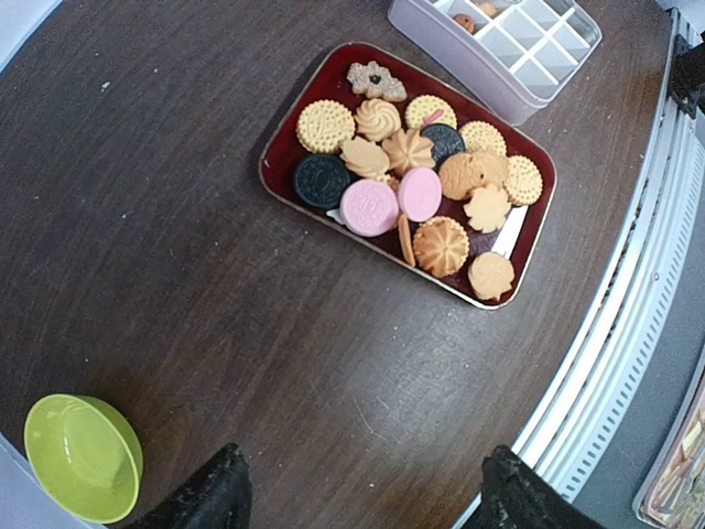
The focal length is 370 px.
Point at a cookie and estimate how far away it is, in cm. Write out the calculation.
Position in the image: (413, 182)
Edges: (419, 168), (419, 222)
Span in the image = 222 − 168 = 54 px
True span ≈ 4.3 cm
Distance = focal length × true span / span in the image = 370 × 4.3 / 54 = 29.5 cm
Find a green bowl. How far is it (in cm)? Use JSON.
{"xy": [77, 457], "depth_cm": 23.5}
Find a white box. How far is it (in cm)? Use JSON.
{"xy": [480, 74], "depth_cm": 29.5}
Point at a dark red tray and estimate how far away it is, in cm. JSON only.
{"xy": [284, 138], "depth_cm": 28.4}
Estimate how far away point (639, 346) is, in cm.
34.5
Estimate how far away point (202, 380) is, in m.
0.275
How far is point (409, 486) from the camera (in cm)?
29.7
